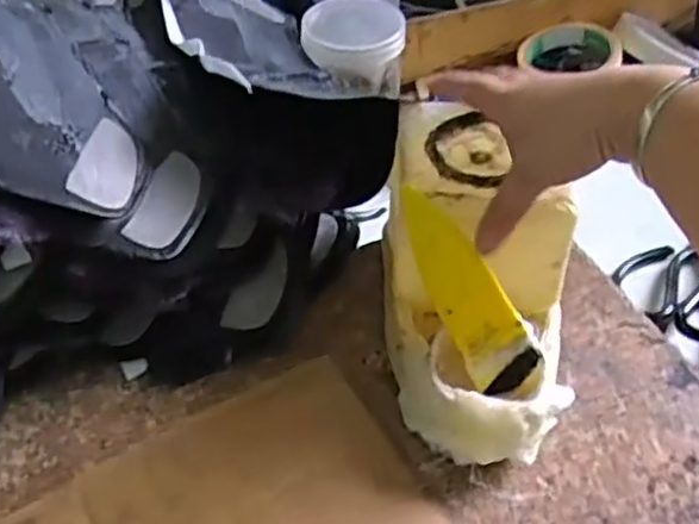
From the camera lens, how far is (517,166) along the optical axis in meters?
0.434

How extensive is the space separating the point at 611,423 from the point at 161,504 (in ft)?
0.910

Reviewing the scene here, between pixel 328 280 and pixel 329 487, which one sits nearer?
pixel 329 487

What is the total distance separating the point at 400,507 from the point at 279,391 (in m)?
0.101

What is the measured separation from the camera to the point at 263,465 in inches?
17.91

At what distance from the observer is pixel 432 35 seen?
785mm

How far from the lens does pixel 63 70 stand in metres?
0.482

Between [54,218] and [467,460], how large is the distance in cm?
26.8

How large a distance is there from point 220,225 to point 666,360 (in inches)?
12.08

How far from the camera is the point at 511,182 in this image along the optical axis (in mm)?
436

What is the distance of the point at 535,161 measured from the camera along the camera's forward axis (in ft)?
1.402

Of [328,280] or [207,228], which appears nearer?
[207,228]

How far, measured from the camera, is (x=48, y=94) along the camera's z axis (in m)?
0.459

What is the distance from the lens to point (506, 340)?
45.9 centimetres

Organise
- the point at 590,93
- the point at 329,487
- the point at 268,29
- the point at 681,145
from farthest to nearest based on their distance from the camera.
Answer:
the point at 268,29 > the point at 329,487 > the point at 590,93 > the point at 681,145

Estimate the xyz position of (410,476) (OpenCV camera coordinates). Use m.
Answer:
(0.035, 0.126, 0.464)

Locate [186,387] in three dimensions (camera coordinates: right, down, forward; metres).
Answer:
(-0.108, 0.083, 0.516)

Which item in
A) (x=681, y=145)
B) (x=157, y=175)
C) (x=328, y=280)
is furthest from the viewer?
(x=328, y=280)

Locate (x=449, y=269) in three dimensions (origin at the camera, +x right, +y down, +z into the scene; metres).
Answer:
(0.057, 0.004, 0.456)

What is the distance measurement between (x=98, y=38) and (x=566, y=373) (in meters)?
0.386

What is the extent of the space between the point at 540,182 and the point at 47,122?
278 millimetres

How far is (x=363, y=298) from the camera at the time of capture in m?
0.571

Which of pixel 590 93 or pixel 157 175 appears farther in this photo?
pixel 157 175
